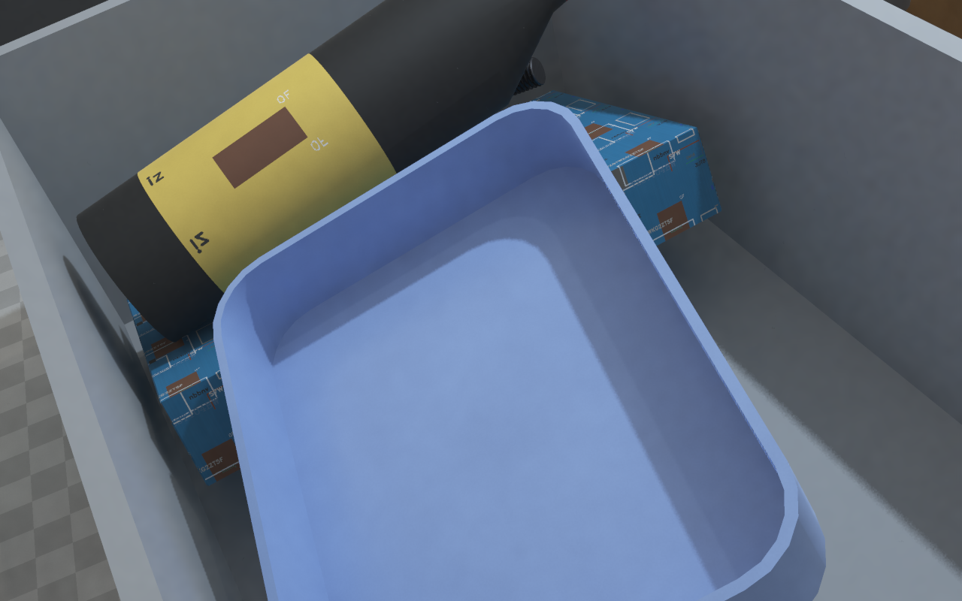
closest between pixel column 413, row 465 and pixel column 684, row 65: Pixel column 413, row 465
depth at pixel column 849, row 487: 59.1 cm
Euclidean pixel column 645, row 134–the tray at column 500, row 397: 23.1 cm
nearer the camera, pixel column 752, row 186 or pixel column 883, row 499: Pixel column 883, row 499
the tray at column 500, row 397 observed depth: 50.8 cm
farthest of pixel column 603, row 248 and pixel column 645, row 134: Pixel column 645, row 134
